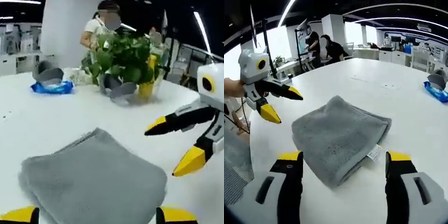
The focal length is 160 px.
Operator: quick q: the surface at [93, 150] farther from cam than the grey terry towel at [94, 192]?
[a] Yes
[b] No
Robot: [a] Yes
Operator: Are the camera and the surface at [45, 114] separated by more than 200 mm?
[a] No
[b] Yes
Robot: [b] Yes
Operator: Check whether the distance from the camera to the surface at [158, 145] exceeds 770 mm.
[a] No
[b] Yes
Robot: [a] No
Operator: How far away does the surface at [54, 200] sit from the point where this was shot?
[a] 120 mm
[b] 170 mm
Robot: [b] 170 mm
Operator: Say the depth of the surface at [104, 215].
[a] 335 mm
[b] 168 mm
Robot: [b] 168 mm
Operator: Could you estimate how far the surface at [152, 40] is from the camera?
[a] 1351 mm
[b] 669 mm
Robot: [b] 669 mm
